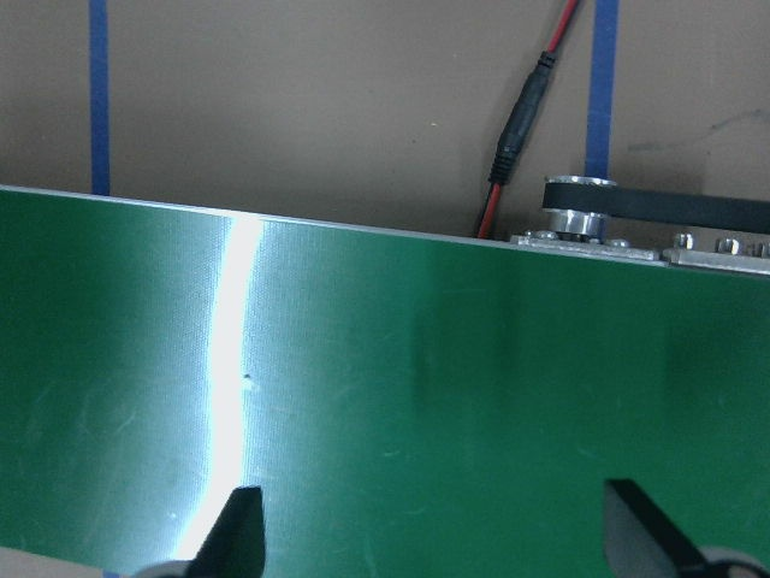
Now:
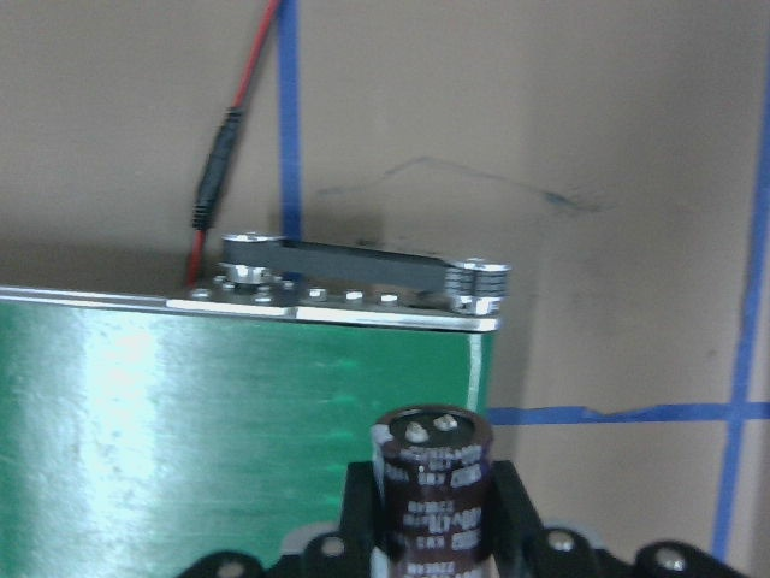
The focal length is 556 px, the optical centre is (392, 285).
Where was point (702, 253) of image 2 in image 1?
out of view
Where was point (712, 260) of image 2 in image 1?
out of view
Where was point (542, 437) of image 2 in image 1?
out of view
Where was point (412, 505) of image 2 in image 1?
out of view
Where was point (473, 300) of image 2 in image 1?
out of view
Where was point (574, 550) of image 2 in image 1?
on the gripper
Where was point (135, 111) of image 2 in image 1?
[439, 61]
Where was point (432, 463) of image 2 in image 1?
out of view
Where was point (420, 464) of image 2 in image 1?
out of view
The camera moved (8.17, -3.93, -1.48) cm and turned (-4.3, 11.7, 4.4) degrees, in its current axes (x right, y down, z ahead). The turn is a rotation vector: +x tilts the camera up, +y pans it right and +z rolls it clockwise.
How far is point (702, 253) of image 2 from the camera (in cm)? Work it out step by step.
In image 1: out of view, so can't triangulate
Estimated depth ≈ 27.8 cm
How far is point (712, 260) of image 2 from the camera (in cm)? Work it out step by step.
In image 1: out of view, so can't triangulate
Estimated depth ≈ 27.9 cm
